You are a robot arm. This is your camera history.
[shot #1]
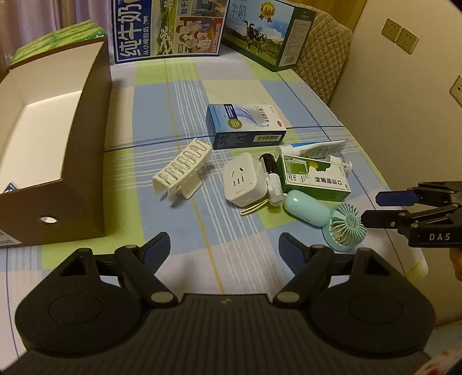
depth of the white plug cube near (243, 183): 25.6 centimeters
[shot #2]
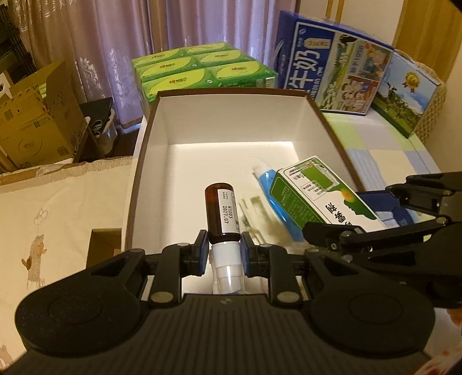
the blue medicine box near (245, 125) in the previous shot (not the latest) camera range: 31.8 centimeters
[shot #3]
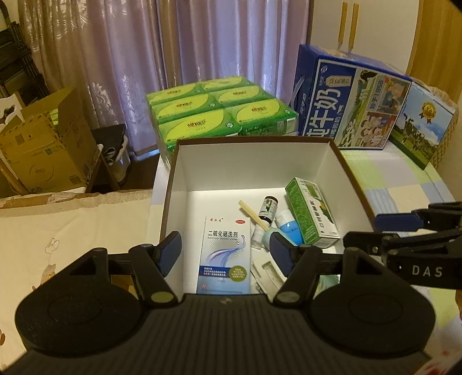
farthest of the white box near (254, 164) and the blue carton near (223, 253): the white box
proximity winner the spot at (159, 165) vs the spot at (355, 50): the spot at (159, 165)
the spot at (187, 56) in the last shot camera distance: 110.7 centimeters
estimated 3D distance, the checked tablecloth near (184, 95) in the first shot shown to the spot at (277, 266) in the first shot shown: 34.7 centimeters
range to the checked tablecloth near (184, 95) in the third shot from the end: 39.8 centimeters
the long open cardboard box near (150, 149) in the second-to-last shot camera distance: 25.7 centimeters
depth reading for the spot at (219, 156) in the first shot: 32.6 centimeters
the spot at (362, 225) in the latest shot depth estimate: 23.5 centimeters
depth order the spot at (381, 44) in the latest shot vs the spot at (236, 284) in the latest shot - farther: the spot at (381, 44) in the latest shot
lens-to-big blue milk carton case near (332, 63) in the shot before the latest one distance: 37.2 centimeters
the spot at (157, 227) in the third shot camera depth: 33.9 centimeters
